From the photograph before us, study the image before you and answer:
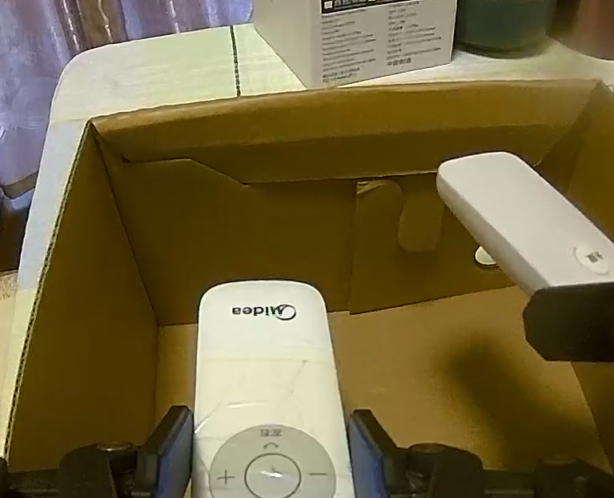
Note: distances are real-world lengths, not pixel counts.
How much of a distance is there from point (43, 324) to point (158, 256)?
114 mm

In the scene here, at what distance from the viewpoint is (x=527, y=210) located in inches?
6.60

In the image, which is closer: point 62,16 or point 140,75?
point 140,75

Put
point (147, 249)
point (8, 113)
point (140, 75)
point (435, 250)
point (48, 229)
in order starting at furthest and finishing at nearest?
point (8, 113)
point (140, 75)
point (48, 229)
point (435, 250)
point (147, 249)

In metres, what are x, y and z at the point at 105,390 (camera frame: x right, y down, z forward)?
(-0.070, 0.049, 0.197)

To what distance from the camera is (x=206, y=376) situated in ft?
0.518

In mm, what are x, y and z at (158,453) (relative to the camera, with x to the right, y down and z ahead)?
(-30, 41, 112)

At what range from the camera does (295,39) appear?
44.2cm

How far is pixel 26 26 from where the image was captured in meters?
1.253

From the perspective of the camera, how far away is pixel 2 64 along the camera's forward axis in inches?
50.92

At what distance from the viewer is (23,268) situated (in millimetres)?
337

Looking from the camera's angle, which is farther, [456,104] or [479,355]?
[479,355]

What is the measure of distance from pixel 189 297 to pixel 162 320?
22mm

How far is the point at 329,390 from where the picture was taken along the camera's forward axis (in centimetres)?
15.7

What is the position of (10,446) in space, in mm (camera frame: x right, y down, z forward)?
(-68, 45, 119)

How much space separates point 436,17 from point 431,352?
28.7cm

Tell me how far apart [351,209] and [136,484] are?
17.4 cm

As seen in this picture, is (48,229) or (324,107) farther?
(48,229)

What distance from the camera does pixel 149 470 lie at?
0.345ft

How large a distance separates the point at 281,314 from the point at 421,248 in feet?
0.380

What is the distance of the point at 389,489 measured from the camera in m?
0.100

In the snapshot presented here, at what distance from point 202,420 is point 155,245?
127 mm

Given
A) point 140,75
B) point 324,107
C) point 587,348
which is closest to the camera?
point 587,348
